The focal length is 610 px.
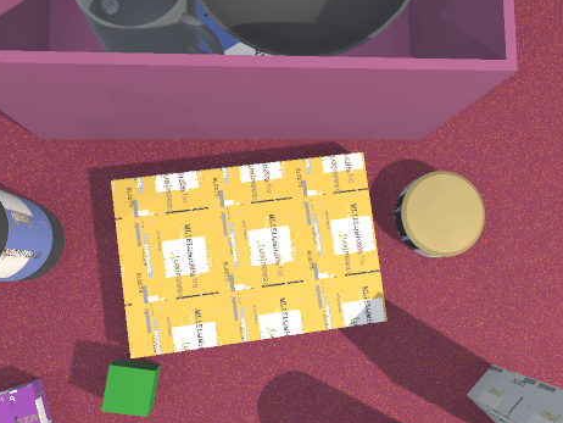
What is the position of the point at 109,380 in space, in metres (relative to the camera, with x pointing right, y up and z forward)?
(-0.153, -0.151, 0.549)

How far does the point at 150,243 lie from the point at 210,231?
56 millimetres

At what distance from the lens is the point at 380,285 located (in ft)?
1.931

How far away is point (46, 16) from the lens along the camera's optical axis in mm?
605

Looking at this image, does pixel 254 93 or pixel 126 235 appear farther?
pixel 126 235

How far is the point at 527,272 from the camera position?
63.2cm

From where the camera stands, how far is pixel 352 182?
59.6 centimetres

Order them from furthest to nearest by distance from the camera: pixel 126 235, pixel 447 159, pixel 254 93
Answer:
pixel 447 159 > pixel 126 235 > pixel 254 93

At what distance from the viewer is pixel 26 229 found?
48.7 cm

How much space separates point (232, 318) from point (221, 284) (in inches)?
1.32

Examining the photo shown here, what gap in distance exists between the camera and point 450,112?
528 millimetres

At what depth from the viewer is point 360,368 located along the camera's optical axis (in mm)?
608

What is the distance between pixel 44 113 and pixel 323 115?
0.764 ft

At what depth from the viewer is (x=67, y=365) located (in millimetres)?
586

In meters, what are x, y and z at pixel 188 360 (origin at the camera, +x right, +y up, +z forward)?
(-0.090, -0.144, 0.595)

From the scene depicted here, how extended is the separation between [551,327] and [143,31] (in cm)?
49.0
